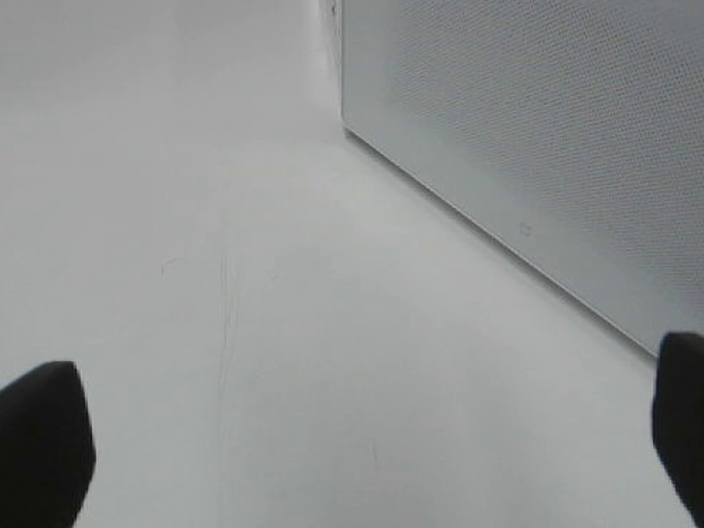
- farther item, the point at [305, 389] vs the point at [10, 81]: the point at [10, 81]
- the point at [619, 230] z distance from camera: 38.2 cm
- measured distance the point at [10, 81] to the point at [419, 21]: 37.2 cm
